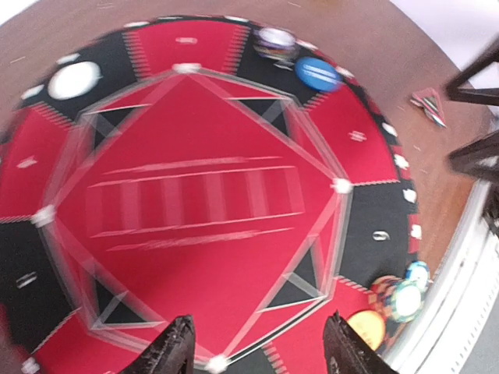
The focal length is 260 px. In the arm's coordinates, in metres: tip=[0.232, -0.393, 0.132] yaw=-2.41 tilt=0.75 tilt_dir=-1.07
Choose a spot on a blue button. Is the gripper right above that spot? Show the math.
Blue button: pixel (317, 74)
Where the gripper would land: (232, 297)
Gap right in the picture: about 0.091 m
Gap up in the picture: about 0.237 m
Picture right, in the arm's axes = (cos(yaw), sin(yaw)) = (cos(-2.41), sin(-2.41)) = (-0.744, -0.668)
Picture up, in the arm's axes = (-sin(yaw), cos(yaw)) = (0.668, -0.744)
Move = gap right * picture right + gap up * picture up = 0.091 * (-0.744, -0.668) + 0.237 * (0.668, -0.744) = (0.091, -0.237) m
Goal = tip + move = (0.232, -0.393) + (0.091, -0.237) = (0.323, -0.630) m
Length of the move = sqrt(0.091^2 + (-0.237)^2) = 0.254 m
Lined up (within 0.02 m)? 0.254 >= 0.02, so no
